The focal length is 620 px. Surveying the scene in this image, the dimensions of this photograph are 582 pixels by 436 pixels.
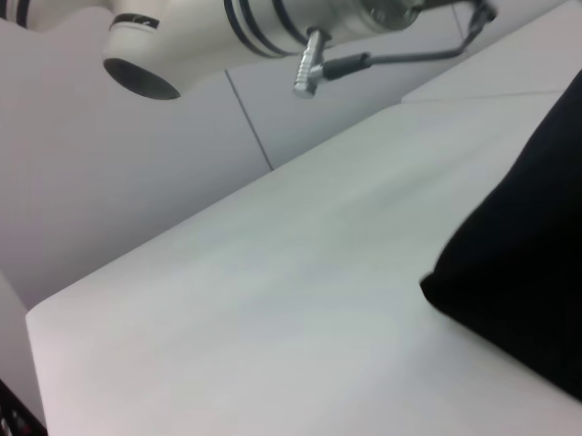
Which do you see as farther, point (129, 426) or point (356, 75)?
point (356, 75)

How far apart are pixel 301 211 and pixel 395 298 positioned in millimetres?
276

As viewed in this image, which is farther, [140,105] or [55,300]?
[140,105]

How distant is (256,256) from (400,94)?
53.7cm

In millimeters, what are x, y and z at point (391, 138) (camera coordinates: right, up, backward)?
(129, 103, -793)

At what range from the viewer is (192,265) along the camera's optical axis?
670 mm

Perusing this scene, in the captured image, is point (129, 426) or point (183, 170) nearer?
point (129, 426)

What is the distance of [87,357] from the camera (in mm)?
563

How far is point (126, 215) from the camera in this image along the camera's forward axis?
0.914 meters

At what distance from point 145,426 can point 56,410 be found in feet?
0.391

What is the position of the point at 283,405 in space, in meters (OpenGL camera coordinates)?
(-0.004, -0.109, -0.361)

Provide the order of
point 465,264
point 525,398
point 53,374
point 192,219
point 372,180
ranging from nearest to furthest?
point 525,398 → point 465,264 → point 53,374 → point 372,180 → point 192,219

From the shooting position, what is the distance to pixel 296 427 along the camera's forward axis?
338mm

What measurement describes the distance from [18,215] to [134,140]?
0.608 feet

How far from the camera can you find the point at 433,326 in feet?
1.210

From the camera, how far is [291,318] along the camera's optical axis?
45.6 centimetres

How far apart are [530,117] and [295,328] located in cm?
36.1

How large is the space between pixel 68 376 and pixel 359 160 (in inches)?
16.10

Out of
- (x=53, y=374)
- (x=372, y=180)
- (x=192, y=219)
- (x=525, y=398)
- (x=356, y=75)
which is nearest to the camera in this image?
(x=525, y=398)

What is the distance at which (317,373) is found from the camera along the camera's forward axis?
0.376m

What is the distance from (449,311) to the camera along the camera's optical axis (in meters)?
0.374

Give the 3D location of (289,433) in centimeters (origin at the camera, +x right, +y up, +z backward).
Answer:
(0.0, -11.6, -33.4)

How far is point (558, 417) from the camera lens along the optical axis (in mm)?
268
